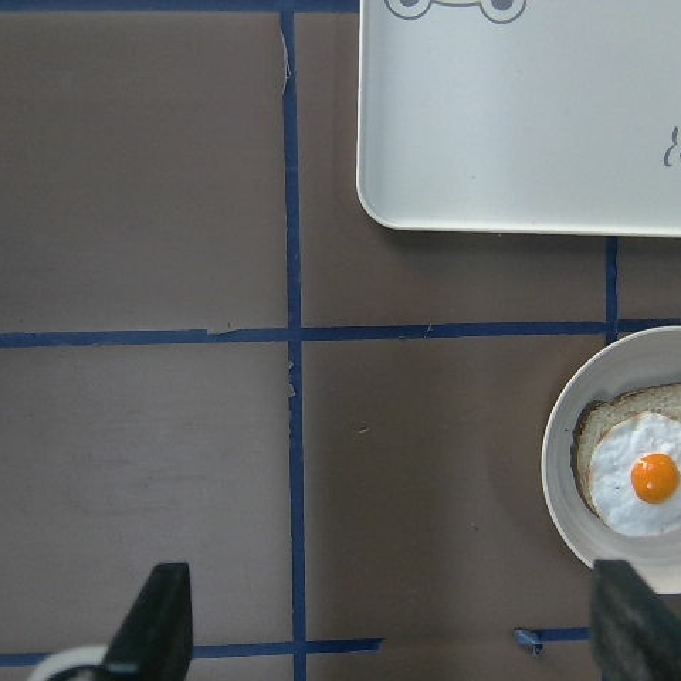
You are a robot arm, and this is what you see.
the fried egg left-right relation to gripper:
right
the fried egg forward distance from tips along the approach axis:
0.307 m
